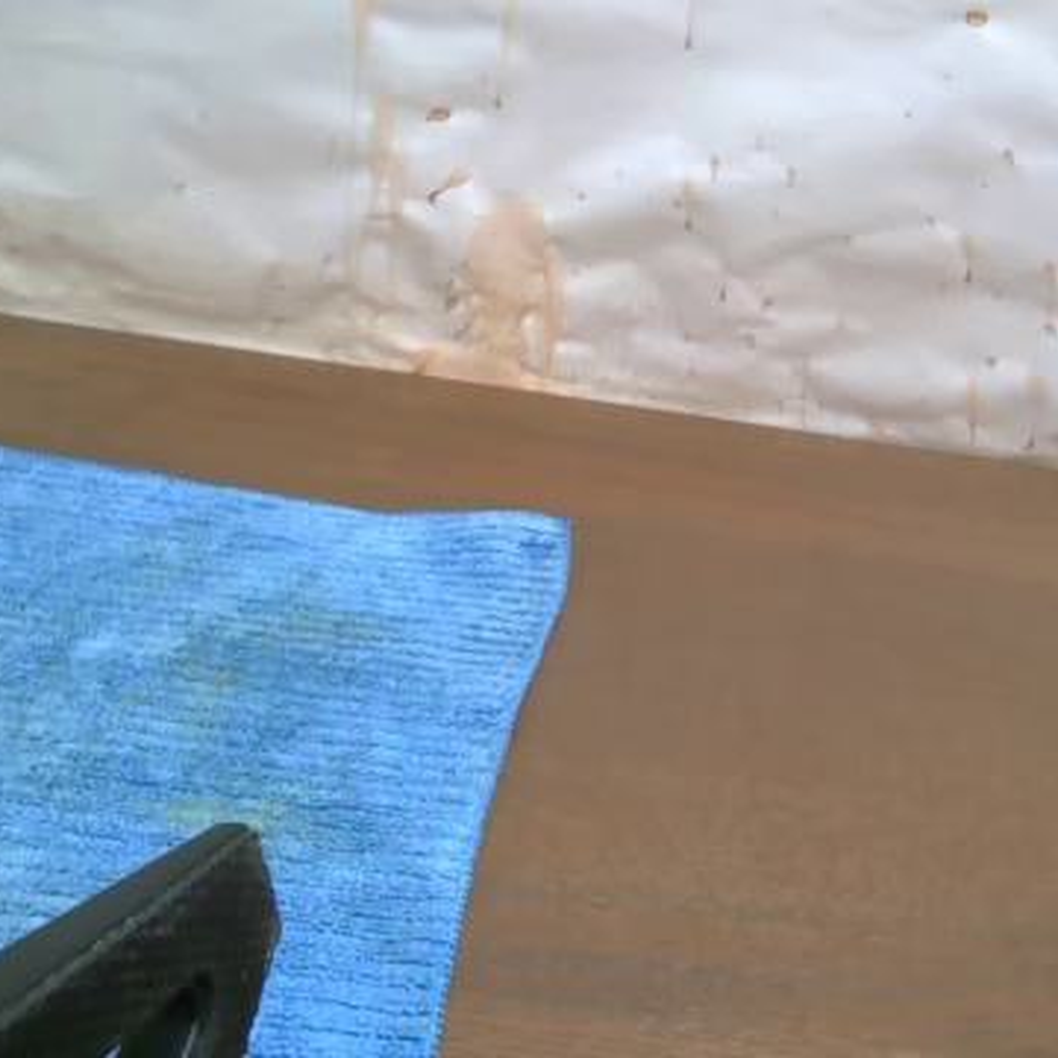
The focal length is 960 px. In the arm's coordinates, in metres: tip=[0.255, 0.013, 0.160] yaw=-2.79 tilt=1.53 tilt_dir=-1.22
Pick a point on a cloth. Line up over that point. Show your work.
Cloth: pixel (92, 659)
Where the gripper would land: below the image
Offset right in the image ≈ -0.198 m
Offset up in the image ≈ 0.193 m
Image right, in the arm's axes = (cos(yaw), sin(yaw)) = (cos(-2.79), sin(-2.79)) = (-0.939, -0.344)
Image up, in the arm's axes = (-sin(yaw), cos(yaw)) = (0.344, -0.939)
Move = offset right × image right + offset up × image up = -0.198 × (-0.939, -0.344) + 0.193 × (0.344, -0.939) = (0.252, -0.113) m
Target = tip + move = (0.255, 0.013) + (0.252, -0.113) = (0.507, -0.100) m
Length of the move = √(0.252² + (-0.113)²) = 0.276 m
Lined up before moving (within 0.02 m)? 0.276 ≥ 0.02, so no
